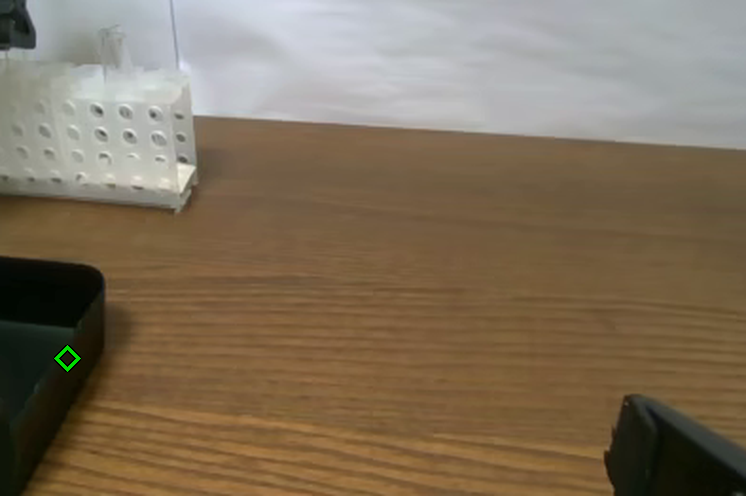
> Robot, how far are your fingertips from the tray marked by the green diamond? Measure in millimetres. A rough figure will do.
226
